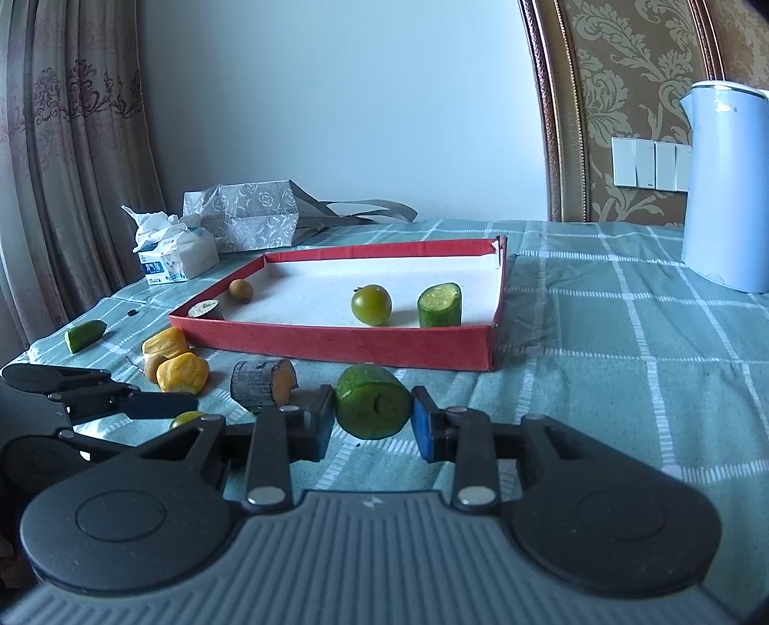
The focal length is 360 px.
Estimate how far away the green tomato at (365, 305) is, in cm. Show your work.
True size ≈ 3.4 cm
Edge pixels: (351, 305), (391, 305)
Size in pixels = 391 − 351 = 40 px
Depth = focal length × true size ÷ size in pixels = 360 × 3.4 ÷ 40 = 30.6 cm
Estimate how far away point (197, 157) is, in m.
1.005
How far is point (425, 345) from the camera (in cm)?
23.0
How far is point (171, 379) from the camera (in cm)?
24.6
